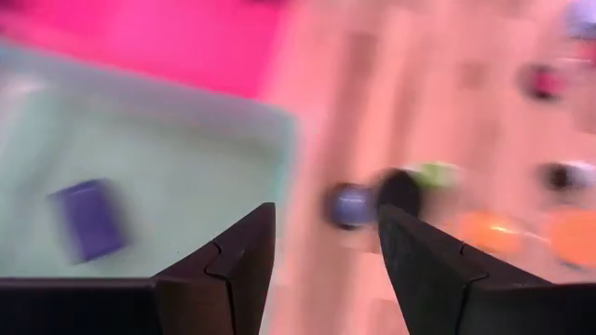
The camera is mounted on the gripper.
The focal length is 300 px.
**Question:** Next: overall length of the purple block located at <91, 217>. A rough figure will do. Tell me briefly.
**Answer:** 63 millimeters.

**Question:** Need depth of the purple block located at <91, 217> from the camera. A rough figure will do. Tell me briefly.
**Answer:** The depth is 246 millimeters.

